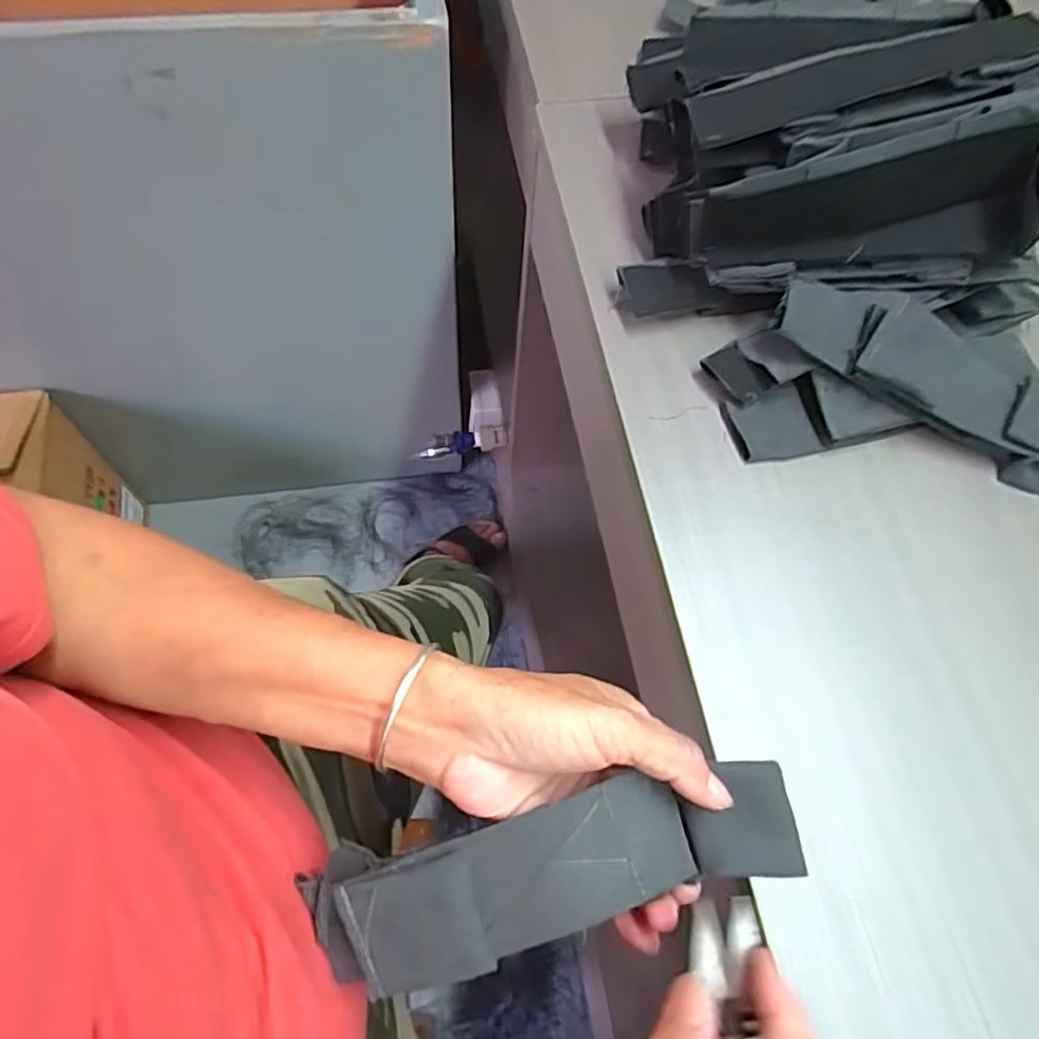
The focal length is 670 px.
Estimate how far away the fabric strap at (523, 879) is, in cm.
26.4
